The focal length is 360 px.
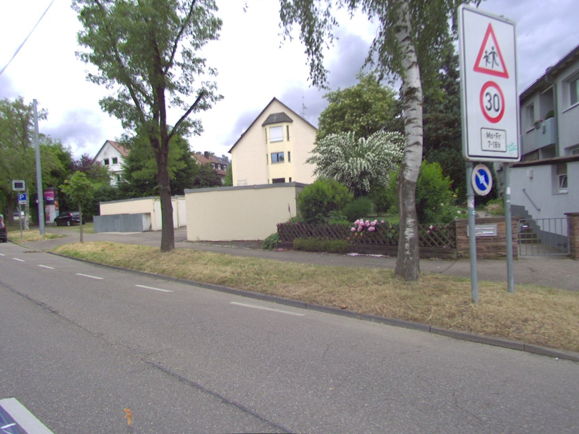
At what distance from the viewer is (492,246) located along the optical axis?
907 cm

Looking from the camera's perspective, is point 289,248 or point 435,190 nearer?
point 435,190

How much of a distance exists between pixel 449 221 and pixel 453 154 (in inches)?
353

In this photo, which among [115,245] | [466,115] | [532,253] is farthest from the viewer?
[115,245]

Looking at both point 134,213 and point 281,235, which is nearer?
point 281,235

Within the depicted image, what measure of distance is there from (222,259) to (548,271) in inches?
298

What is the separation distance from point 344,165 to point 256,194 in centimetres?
418

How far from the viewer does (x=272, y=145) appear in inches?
1523

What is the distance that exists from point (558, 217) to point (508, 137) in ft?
21.9

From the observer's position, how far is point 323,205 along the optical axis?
13181 mm

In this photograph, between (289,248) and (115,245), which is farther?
(115,245)

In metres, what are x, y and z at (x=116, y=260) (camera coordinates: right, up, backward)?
(-5.69, -1.38, -11.48)

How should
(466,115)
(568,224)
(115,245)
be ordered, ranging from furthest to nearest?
(115,245), (568,224), (466,115)

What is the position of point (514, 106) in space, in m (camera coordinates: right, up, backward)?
(3.20, 1.54, -5.40)

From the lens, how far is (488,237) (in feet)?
30.0

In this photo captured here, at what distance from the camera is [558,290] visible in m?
5.76

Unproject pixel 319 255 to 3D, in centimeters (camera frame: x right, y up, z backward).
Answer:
(92, -116, -1131)

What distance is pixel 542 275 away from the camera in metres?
7.32

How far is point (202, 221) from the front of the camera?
17030mm

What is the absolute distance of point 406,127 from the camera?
6.28 m

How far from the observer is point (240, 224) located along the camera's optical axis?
16283 millimetres

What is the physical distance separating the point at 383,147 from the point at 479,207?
12.2 m

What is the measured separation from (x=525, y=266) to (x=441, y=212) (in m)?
3.05
